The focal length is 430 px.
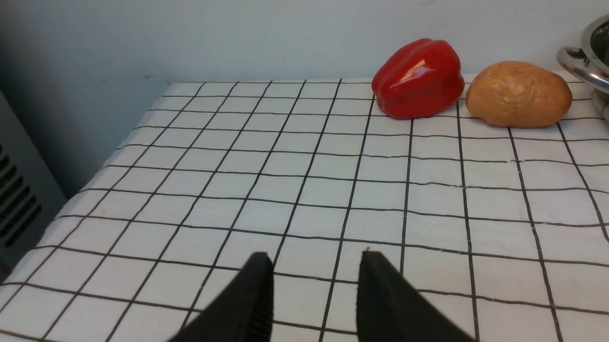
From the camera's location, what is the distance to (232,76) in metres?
0.587

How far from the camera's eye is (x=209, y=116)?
0.510 m

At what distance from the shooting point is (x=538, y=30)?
0.492 m

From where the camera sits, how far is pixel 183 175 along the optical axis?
417 millimetres

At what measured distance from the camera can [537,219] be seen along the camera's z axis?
0.324m

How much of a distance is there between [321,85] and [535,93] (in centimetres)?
24.8

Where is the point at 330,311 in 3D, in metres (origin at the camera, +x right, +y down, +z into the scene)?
(0.016, 0.088, 0.278)

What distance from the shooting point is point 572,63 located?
1.224 ft

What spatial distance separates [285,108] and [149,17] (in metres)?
0.219

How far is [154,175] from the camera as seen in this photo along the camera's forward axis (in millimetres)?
421

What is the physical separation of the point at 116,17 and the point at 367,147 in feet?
1.245

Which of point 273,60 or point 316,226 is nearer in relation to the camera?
point 316,226

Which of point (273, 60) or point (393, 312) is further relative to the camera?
point (273, 60)

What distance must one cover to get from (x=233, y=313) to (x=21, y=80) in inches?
28.44

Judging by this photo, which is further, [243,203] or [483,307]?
[243,203]

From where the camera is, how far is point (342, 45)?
0.537 m

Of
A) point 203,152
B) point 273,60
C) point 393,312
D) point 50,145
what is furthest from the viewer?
point 50,145

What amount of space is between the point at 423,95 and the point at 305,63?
185 millimetres

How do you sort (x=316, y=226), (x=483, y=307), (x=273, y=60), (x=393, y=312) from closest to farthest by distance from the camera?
(x=393, y=312) → (x=483, y=307) → (x=316, y=226) → (x=273, y=60)

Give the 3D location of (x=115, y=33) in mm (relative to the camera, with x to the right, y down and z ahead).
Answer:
(-254, -190, 576)

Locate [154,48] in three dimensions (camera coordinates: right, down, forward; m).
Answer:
(-0.204, -0.173, 0.580)

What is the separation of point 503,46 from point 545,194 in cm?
23.9

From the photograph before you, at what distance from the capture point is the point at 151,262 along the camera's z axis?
0.330 metres
